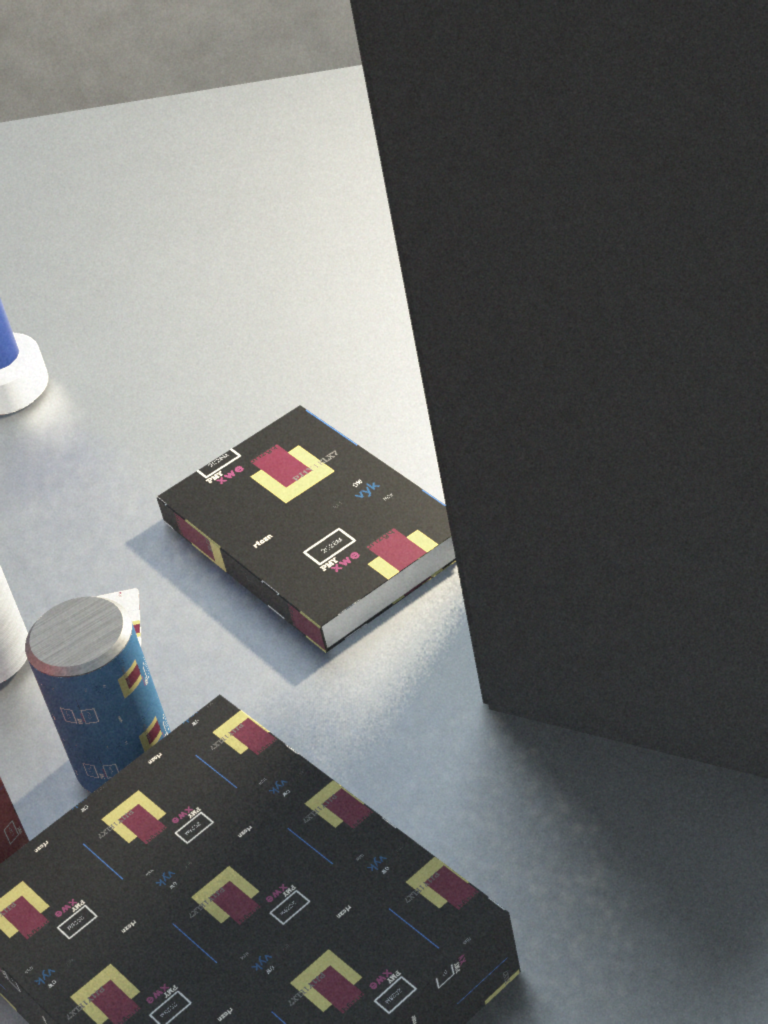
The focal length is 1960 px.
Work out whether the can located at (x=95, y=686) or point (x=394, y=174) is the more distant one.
the can located at (x=95, y=686)
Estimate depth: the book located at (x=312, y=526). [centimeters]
136.0 centimetres
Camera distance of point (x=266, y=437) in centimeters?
144.0 centimetres
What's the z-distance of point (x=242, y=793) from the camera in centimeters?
114.9 centimetres
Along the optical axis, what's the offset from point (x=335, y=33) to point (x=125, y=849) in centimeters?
-248.7 centimetres
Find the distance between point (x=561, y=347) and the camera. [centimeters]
100.4 centimetres
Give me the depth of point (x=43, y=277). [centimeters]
168.9 centimetres
